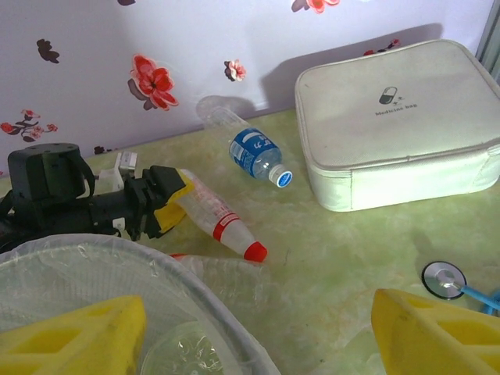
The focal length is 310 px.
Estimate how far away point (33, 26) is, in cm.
48.0
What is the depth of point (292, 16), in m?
0.481
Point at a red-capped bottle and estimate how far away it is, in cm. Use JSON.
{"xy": [215, 215], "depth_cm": 43.9}
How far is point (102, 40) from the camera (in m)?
0.501
